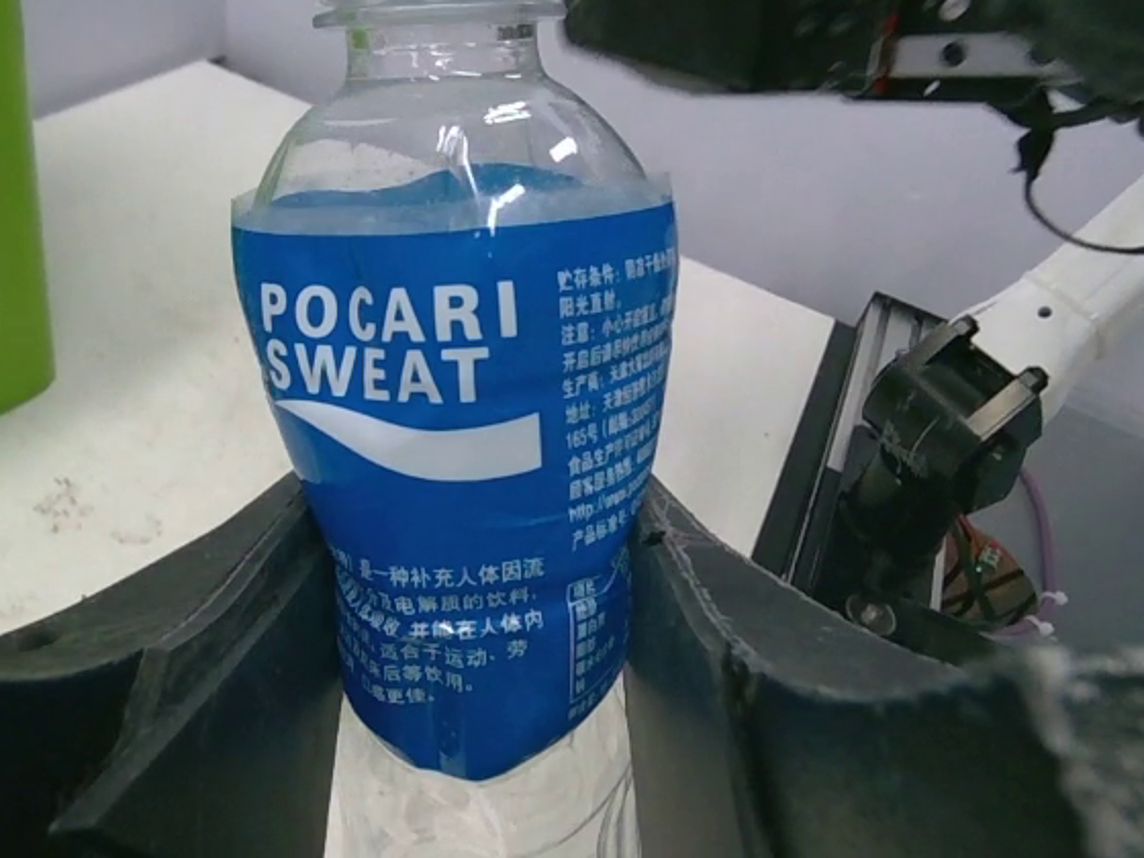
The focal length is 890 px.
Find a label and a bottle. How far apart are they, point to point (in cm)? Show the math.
Label: pixel (460, 346), depth ≈ 9.7 cm
Bottle: pixel (460, 240), depth ≈ 9.4 cm
Offset across the image ≈ 1.1 cm
Depth offset = 9.7 - 9.4 = 0.3 cm
Straight-line distance = sqrt(offset across the image^2 + depth offset^2) = sqrt(1.1^2 + 0.3^2) = 1.1 cm
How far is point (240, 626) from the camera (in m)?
0.084
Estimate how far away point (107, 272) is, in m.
0.634
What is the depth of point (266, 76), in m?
0.973
